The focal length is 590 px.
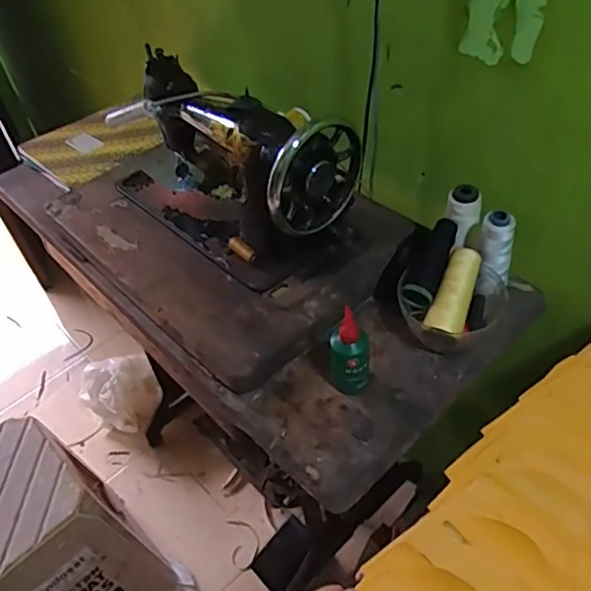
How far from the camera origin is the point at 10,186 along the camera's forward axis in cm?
103.6

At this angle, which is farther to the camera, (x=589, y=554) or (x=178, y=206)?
(x=178, y=206)

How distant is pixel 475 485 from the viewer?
0.558m

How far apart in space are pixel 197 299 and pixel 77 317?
1.341 metres

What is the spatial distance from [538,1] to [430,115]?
20.6cm

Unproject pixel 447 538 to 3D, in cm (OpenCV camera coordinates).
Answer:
(13.5, 21.7, 52.6)

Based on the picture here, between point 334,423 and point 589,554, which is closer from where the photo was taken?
point 589,554

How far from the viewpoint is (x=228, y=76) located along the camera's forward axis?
3.897 feet

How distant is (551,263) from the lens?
0.803 meters

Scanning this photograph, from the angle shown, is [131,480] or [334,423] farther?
[131,480]

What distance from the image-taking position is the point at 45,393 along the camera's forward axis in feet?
5.570

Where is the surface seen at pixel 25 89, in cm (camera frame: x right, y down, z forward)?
(-113.6, -86.7, 247.5)

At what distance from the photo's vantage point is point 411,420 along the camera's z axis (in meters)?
0.645

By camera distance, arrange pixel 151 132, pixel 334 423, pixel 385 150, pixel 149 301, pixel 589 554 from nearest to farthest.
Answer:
1. pixel 589 554
2. pixel 334 423
3. pixel 149 301
4. pixel 385 150
5. pixel 151 132

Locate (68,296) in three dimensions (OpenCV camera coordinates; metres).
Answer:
(-0.782, 0.005, 2.027)

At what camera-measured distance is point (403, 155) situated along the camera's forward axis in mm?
867

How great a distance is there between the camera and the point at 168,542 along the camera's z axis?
1.373 metres

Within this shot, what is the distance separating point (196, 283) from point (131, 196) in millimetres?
265

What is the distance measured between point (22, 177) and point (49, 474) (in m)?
0.521

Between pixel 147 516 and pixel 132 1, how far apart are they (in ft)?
4.044

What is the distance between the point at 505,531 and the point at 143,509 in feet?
3.627

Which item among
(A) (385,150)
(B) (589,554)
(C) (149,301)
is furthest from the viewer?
(A) (385,150)

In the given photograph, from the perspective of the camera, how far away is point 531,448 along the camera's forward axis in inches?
22.80
